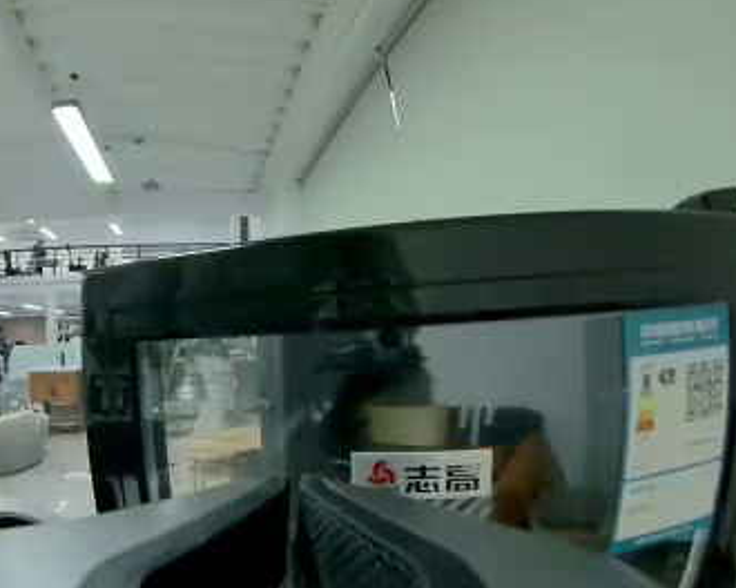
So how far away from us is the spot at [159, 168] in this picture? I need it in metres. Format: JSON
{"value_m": 2.98}
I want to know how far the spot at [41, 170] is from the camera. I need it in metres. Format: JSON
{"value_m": 2.33}
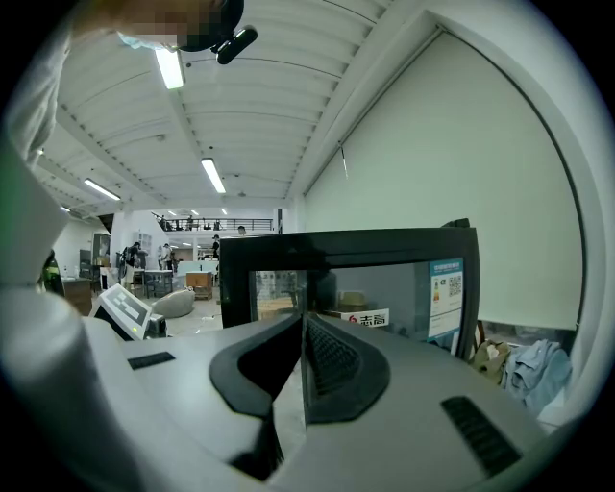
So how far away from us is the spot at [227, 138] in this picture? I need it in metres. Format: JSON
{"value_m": 1.79}
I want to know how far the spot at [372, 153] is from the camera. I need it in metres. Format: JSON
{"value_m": 1.24}
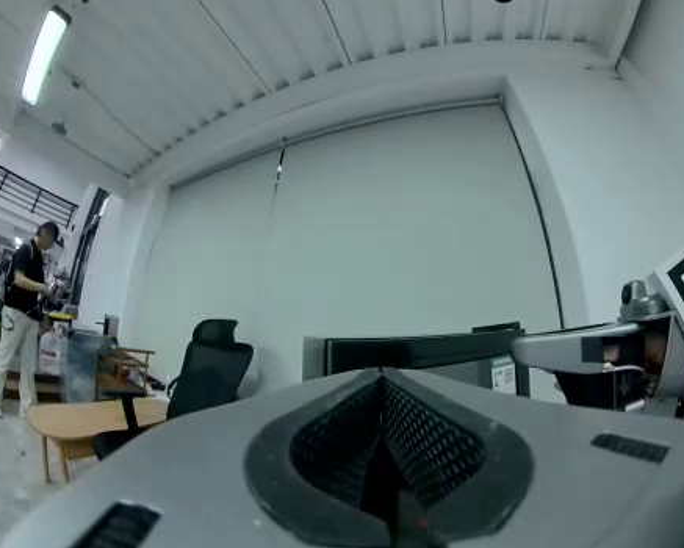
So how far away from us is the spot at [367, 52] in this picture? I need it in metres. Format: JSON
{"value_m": 1.28}
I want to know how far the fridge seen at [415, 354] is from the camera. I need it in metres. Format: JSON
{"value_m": 0.32}
